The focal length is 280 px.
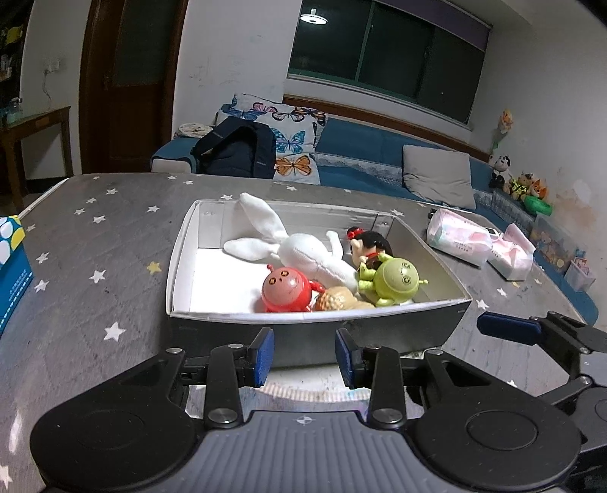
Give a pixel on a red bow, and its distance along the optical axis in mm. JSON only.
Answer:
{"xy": [355, 233], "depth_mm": 370}

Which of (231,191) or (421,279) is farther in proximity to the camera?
(231,191)

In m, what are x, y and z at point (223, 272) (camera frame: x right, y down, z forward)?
(-0.097, 0.007, 0.323)

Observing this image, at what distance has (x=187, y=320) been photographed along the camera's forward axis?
0.176m

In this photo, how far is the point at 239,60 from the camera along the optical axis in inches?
58.98

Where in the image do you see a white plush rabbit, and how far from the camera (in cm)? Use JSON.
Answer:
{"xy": [304, 254], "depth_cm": 30.8}

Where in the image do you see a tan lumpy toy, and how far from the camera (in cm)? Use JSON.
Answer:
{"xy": [336, 302], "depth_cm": 26.3}

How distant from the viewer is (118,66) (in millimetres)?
1458

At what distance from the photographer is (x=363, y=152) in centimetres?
185.5

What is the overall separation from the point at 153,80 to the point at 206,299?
2.294 meters

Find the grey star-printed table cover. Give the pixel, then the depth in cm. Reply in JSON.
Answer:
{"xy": [95, 243], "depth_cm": 32.1}

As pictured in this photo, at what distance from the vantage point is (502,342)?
0.307 m

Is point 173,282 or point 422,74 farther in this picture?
point 422,74

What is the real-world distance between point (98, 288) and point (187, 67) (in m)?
1.921

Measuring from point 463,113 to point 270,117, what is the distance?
230.9 cm

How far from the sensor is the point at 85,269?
0.278 m

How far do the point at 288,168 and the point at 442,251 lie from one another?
3.925 feet

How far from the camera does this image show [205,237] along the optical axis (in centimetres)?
34.2

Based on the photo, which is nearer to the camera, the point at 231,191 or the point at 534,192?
the point at 231,191

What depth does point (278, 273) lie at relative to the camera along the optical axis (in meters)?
0.263

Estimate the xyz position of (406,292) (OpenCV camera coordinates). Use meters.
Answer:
(0.101, 0.025, 0.271)
